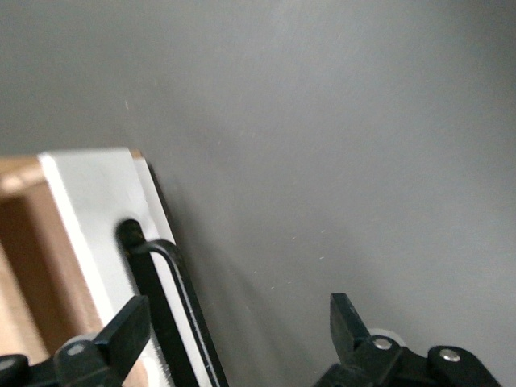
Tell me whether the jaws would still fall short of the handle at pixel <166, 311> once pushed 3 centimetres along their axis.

Yes

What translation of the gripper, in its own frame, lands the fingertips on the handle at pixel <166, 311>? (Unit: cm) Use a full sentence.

The gripper should go 5.6 centimetres to the left, 2.3 centimetres down and 5.3 centimetres forward.

